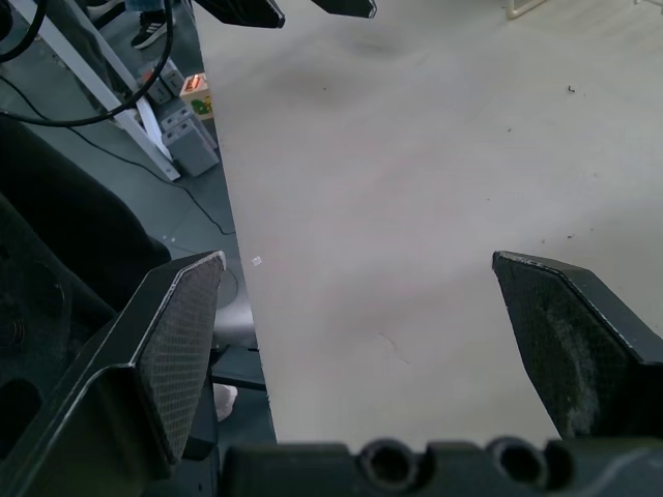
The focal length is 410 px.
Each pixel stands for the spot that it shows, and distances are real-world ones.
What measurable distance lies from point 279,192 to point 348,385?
0.114 m

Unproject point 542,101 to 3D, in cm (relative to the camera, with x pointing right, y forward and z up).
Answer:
(10.6, 19.8, 7.1)

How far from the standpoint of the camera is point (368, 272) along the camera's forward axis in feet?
0.590

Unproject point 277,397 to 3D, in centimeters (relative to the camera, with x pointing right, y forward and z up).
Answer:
(-2.2, 16.5, -6.3)

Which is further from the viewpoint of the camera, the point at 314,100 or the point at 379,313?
the point at 314,100

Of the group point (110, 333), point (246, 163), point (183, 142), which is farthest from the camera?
point (183, 142)

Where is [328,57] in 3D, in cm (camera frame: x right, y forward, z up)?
(-0.1, 27.4, 12.8)

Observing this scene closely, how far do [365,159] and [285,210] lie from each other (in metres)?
0.051

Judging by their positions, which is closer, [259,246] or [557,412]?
[557,412]

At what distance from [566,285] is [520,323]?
0.063ft

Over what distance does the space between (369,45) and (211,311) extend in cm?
23.4

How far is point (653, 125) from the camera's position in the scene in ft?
0.562

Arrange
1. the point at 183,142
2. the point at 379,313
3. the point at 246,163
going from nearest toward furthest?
the point at 379,313 < the point at 246,163 < the point at 183,142

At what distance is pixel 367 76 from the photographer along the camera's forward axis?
251mm

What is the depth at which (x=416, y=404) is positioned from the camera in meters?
0.144

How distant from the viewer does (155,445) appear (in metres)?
0.066

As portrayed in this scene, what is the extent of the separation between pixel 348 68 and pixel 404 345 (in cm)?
18.6

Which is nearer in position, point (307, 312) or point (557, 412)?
point (557, 412)

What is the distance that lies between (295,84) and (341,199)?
109 millimetres

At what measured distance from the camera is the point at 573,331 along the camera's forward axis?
0.071 m

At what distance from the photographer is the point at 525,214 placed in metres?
0.169

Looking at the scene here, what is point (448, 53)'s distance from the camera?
0.239 metres

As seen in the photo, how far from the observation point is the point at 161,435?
65 millimetres
